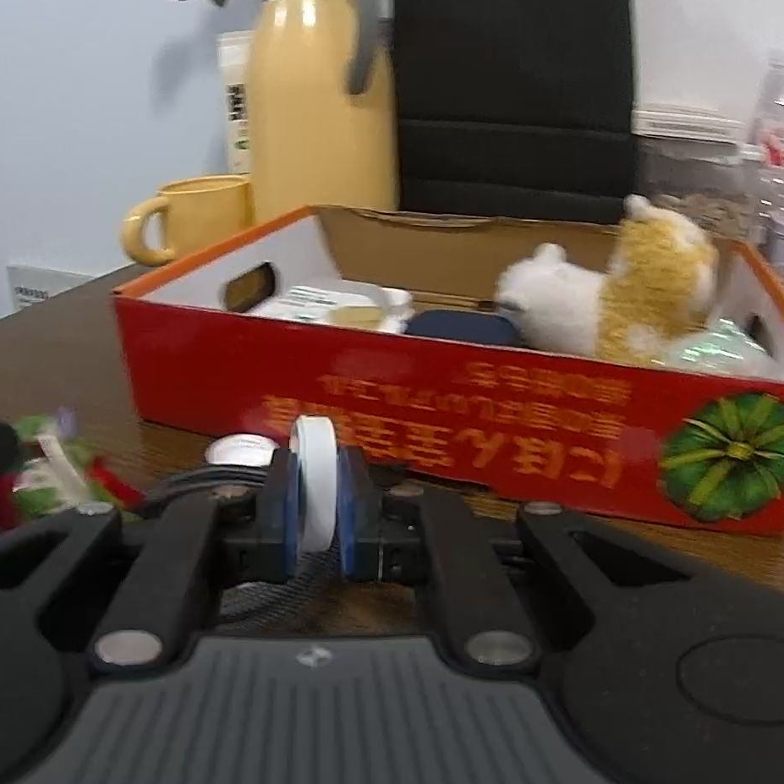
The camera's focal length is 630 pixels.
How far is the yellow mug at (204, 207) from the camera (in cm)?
59.9
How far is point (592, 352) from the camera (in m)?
0.33
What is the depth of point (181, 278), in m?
0.35
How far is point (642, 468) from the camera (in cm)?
21.2
